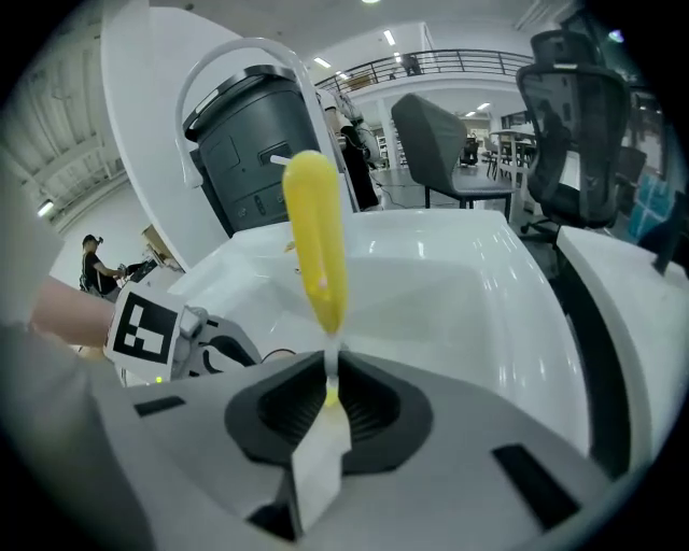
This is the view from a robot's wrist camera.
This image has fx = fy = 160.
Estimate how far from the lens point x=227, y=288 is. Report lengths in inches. Roughly 14 in.
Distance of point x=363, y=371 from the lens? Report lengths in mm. Roughly 76 mm.
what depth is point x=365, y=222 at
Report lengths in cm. Roughly 28 cm.
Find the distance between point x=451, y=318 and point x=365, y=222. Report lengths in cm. Roughly 21 cm.
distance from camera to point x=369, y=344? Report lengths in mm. Roughly 280 mm.
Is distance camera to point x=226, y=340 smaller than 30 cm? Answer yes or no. Yes.
